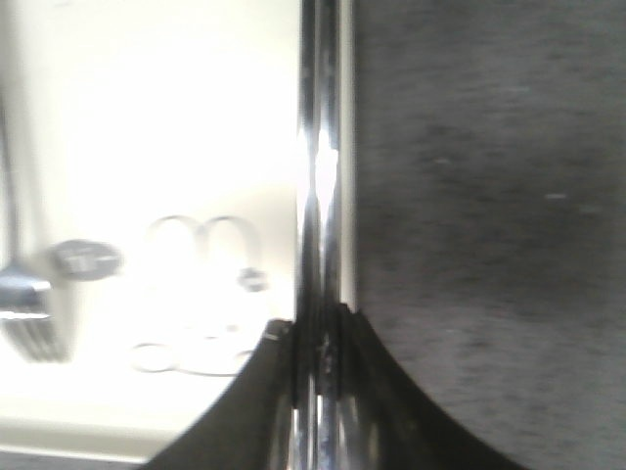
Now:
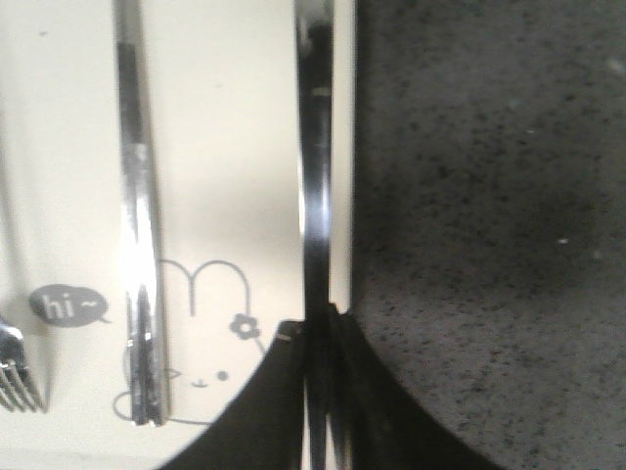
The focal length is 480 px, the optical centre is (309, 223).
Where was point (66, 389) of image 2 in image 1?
[84, 341]
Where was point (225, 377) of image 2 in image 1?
[235, 329]
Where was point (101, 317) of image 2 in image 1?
[117, 271]
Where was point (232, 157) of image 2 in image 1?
[240, 113]
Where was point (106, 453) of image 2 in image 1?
[122, 404]
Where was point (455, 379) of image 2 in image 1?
[460, 334]
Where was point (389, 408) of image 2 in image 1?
on the gripper
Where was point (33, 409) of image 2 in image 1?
[54, 360]
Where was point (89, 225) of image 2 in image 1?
[105, 182]
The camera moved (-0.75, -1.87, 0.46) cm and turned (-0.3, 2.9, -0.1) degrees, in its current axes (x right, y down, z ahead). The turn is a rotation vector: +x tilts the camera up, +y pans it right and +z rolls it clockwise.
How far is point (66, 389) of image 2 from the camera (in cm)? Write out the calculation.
In image 1: (84, 341)
Lens distortion: small
Corrected for the turn = (84, 341) rotated by (0.3, -2.9, 0.1) degrees = (54, 341)
Disparity in y = 341 − 389 = -48 px
Pixels from centre = 341 − 223 = 118 px
Depth = (focal length × move down − pixels from centre × move ahead) ÷ disparity = (480 × (-1.87) − 118 × 0.46) ÷ (-48) = (-897.6 − 54.28) ÷ (-48) = -951.88 ÷ (-48) = 19.8 cm
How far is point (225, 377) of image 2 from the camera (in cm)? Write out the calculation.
In image 1: (235, 329)
Lens distortion: small
Corrected for the turn = (235, 329) rotated by (0.3, -2.9, 0.1) degrees = (210, 327)
Disparity in y = 327 − 377 = -50 px
Pixels from centre = 327 − 223 = 104 px
Depth = (focal length × move down − pixels from centre × move ahead) ÷ disparity = (480 × (-1.87) − 104 × 0.46) ÷ (-50) = (-897.6 − 47.84) ÷ (-50) = -945.44 ÷ (-50) = 18.9 cm
